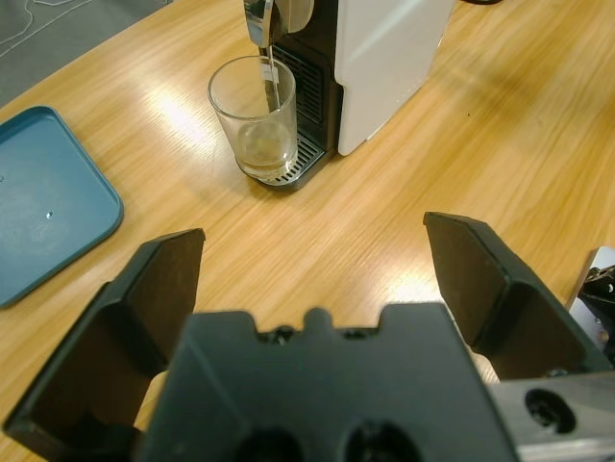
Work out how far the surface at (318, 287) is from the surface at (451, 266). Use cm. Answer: 19.0
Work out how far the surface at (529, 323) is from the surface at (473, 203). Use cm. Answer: 28.5
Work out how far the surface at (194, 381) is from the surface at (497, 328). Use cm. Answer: 7.8
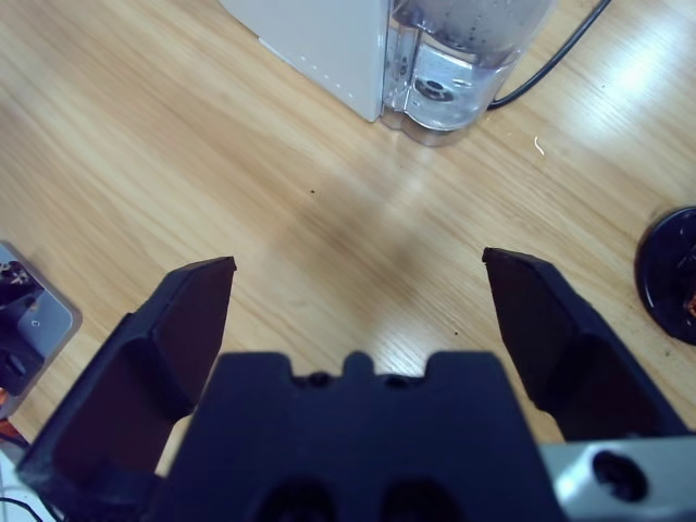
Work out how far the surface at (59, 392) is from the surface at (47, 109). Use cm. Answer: 24.5
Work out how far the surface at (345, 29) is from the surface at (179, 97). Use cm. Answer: 16.8
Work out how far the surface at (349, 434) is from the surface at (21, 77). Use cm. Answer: 44.1
